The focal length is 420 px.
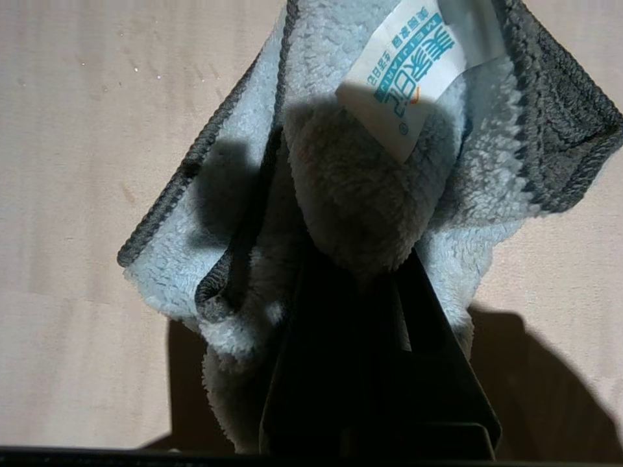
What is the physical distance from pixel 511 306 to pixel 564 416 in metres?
0.047

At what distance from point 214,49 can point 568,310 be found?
0.141 metres

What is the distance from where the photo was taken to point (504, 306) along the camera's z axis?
135 millimetres

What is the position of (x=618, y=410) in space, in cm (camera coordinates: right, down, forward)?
(10.6, 6.1, 14.1)

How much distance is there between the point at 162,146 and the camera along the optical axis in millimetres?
134

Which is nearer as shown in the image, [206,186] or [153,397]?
[206,186]

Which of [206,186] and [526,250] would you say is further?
[526,250]

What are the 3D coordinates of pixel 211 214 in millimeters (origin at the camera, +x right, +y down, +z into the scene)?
(-27, -5, 115)

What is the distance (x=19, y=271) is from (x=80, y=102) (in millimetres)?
57

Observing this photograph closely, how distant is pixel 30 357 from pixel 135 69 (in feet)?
0.324

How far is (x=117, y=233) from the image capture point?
0.441 feet

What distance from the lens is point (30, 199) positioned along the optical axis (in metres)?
0.136

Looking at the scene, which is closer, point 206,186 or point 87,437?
point 206,186

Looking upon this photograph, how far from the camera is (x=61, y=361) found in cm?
13.5

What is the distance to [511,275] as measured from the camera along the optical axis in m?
0.136

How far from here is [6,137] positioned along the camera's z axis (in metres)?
0.136

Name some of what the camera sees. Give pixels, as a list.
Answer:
- cloth (356,187)

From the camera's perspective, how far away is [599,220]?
13.6cm
